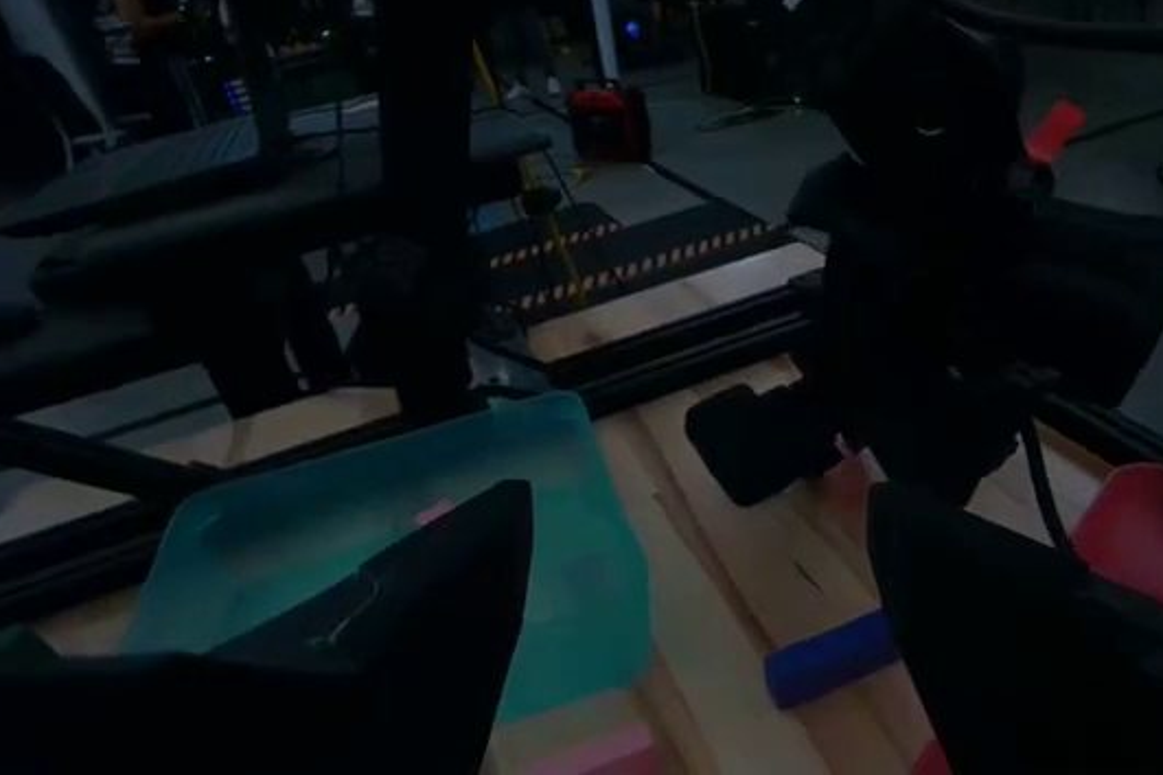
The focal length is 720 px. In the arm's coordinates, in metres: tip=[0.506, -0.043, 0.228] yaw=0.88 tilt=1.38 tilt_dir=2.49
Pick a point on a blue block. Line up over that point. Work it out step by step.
Blue block: at (846, 653)
Spot straight below the gripper: below the image
Offset right in the image ≈ 0.046 m
Offset up in the image ≈ 0.131 m
Image right, in the arm's axes = (cos(yaw), sin(yaw)) = (cos(0.88), sin(0.88)) = (0.637, 0.771)
Image up, in the arm's axes = (-sin(yaw), cos(yaw)) = (-0.771, 0.637)
Move = offset right × image right + offset up × image up = 0.046 × (0.637, 0.771) + 0.131 × (-0.771, 0.637) = (-0.072, 0.119) m
New position = tip + move = (0.506, -0.043) + (-0.072, 0.119) = (0.434, 0.076) m
Length of the move = √((-0.072)² + 0.119²) = 0.139 m
Lined up already (within 0.02 m)? 0.139 ≥ 0.02, so no
